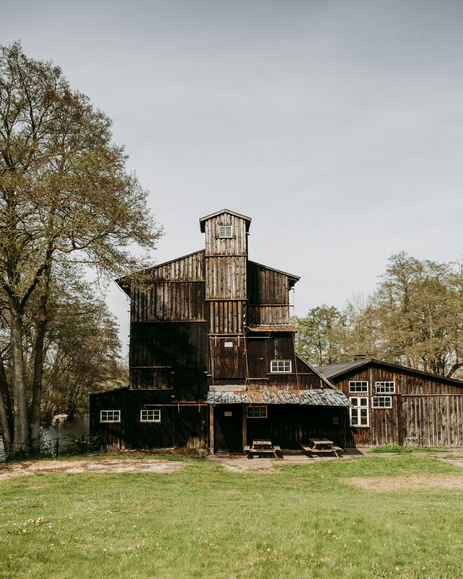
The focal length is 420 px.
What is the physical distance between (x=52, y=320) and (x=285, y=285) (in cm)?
1621

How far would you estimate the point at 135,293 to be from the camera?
23641 mm

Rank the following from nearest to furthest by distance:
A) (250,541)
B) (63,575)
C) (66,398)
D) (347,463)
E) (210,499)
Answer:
(63,575) → (250,541) → (210,499) → (347,463) → (66,398)

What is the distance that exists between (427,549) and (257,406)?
51.3 feet

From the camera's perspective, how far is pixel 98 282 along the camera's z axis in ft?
67.9

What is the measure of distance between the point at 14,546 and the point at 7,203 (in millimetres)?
17129

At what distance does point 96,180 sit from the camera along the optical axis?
777 inches

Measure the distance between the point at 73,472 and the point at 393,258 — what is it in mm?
34269

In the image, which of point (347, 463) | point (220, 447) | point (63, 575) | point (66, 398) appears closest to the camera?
point (63, 575)

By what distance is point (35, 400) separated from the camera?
2278cm

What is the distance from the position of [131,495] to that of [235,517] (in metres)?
3.94

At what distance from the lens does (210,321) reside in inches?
899

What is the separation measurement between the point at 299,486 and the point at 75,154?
18.6m

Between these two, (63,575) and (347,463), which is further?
(347,463)

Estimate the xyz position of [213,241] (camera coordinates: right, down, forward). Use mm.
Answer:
(-1019, -2751, 23594)

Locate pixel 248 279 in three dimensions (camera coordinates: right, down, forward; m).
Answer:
(0.97, -0.59, 23.92)

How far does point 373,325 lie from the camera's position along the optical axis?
136 ft

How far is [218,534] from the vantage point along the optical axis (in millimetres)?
7680

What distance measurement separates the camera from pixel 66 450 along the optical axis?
22312 mm

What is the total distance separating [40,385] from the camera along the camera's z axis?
22.7 m

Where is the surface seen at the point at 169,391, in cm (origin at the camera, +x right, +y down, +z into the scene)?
(-339, 563, 2291)

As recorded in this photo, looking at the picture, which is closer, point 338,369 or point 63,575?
point 63,575

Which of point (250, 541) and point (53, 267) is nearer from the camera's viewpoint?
point (250, 541)
